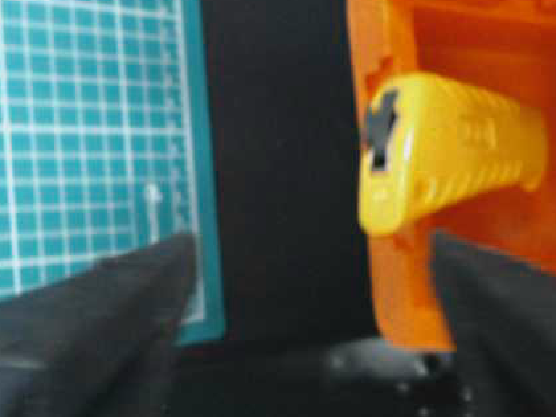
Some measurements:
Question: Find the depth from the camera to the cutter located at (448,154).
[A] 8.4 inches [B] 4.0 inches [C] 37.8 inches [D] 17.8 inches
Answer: [A] 8.4 inches

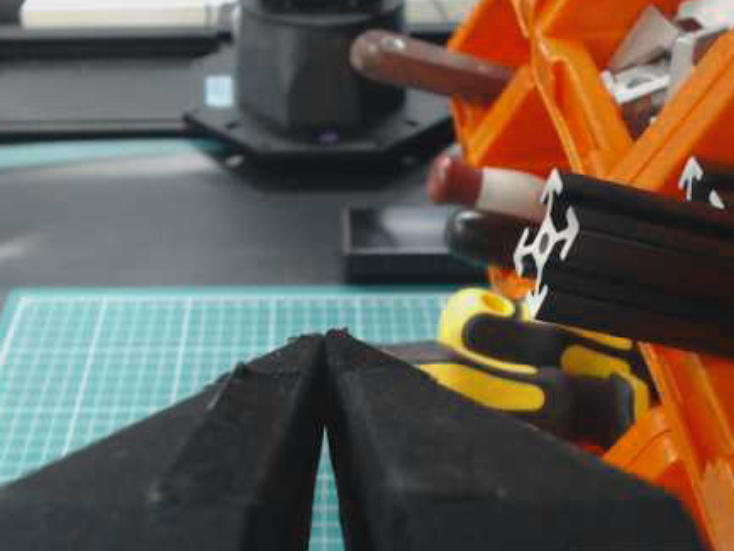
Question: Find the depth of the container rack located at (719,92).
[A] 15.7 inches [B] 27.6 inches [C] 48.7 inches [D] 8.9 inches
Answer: [D] 8.9 inches

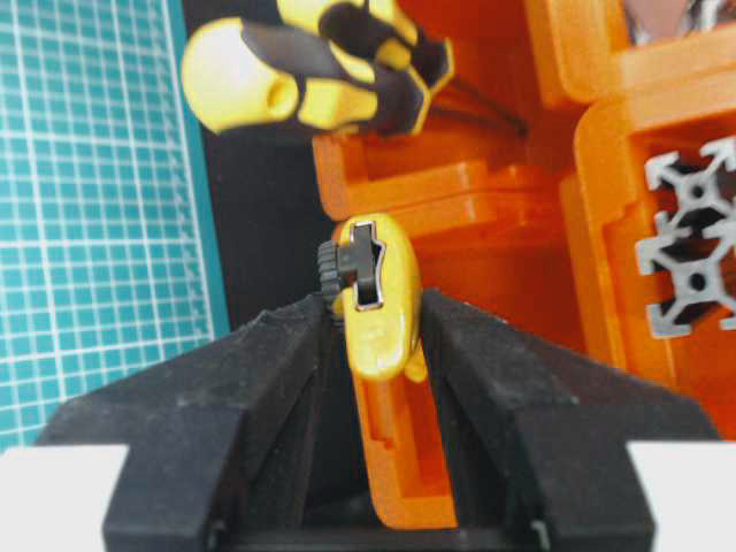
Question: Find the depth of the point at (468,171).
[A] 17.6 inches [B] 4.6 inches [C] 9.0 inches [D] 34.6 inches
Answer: [C] 9.0 inches

